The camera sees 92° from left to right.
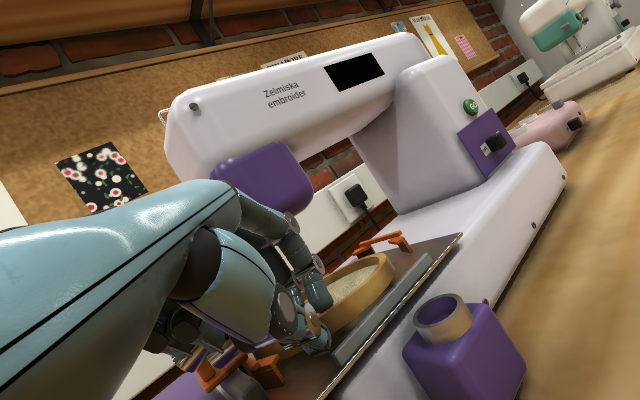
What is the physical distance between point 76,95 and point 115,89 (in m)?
0.06

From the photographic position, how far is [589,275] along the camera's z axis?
228 millimetres

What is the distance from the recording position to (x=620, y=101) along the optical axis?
59.0cm

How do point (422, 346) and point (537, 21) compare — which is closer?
point (422, 346)

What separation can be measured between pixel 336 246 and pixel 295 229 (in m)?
0.47

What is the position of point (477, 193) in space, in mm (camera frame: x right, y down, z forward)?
(167, -7, 326)

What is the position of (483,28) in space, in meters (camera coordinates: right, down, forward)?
(0.722, -0.757, 1.359)

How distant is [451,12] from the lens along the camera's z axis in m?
1.22

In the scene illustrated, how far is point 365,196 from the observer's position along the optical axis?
63.7 centimetres

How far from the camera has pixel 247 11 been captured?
72.5 cm

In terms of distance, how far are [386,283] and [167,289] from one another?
0.16 meters

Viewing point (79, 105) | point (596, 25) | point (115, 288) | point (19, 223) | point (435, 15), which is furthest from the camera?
point (435, 15)

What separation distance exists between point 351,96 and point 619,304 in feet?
0.86

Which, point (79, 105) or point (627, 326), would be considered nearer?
point (627, 326)

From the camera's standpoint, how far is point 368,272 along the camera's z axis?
260 millimetres

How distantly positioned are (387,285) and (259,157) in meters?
0.14

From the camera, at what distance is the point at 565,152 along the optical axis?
50.8cm

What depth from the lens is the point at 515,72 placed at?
1.25 meters

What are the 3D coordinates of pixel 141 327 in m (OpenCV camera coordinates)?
(-0.039, 0.028, 0.067)

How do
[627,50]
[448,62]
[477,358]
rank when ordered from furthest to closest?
[627,50], [448,62], [477,358]

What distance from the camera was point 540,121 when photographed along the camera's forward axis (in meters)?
0.57

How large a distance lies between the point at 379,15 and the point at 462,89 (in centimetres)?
73.4

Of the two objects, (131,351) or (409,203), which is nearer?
(131,351)
